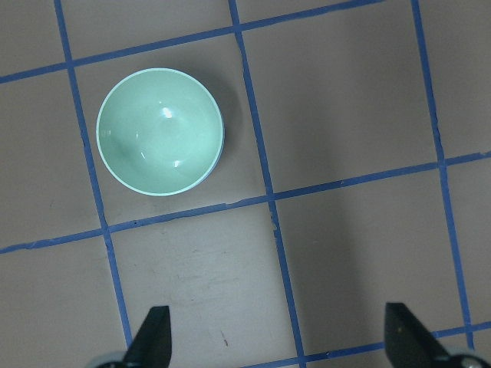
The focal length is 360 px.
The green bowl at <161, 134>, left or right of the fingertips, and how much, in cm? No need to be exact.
Left 13 centimeters.
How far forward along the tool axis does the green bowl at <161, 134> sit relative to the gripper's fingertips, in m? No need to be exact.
0.34 meters.
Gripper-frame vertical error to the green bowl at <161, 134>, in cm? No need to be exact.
Up 9 centimeters.
